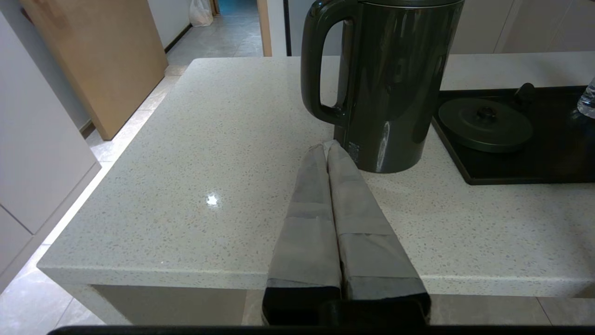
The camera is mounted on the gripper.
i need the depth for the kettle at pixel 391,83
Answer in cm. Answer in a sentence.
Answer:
It's roughly 36.1 cm from the lens.
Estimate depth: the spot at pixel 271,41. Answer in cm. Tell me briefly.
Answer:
Estimated at 204.1 cm.
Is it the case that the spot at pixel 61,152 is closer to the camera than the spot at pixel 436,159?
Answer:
no
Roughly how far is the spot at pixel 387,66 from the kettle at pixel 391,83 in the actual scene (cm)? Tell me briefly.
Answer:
Roughly 2.1 cm in a straight line.
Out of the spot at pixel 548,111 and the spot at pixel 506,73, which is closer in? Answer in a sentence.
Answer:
It's the spot at pixel 548,111.
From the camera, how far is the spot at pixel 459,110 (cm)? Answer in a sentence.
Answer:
It's 53.1 cm away.
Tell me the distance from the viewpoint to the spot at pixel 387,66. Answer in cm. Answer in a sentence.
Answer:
It's about 34.9 cm away.
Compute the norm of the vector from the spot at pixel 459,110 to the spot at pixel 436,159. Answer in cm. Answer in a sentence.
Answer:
It comes to 12.7 cm.
